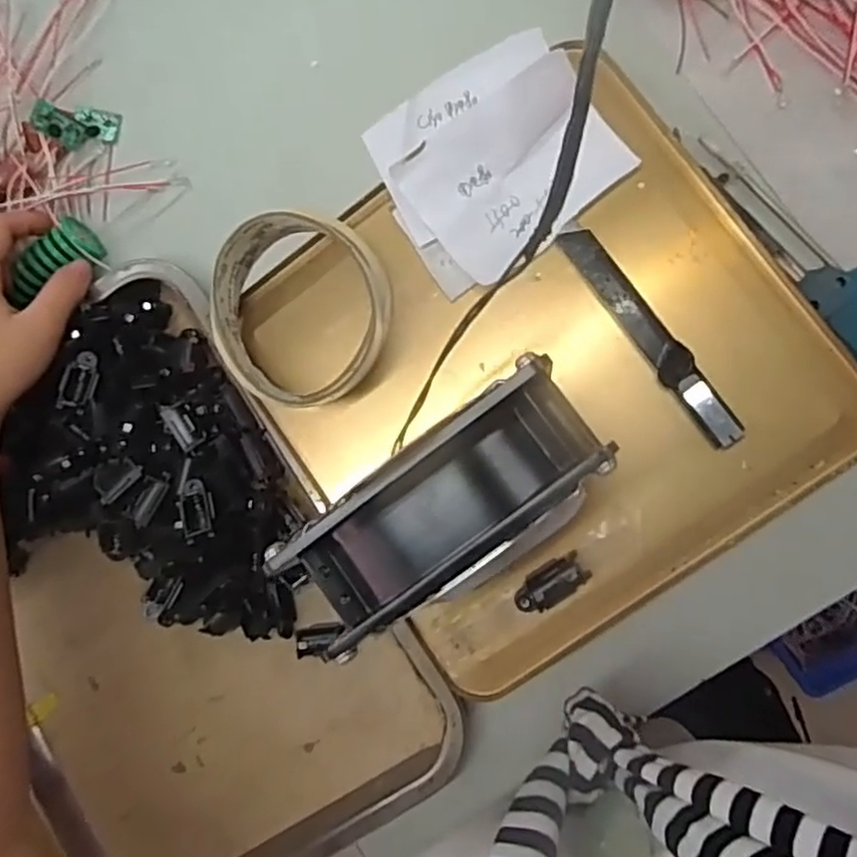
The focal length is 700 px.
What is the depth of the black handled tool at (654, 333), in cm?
32.5
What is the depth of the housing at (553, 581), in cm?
32.8
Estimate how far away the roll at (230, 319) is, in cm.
33.6
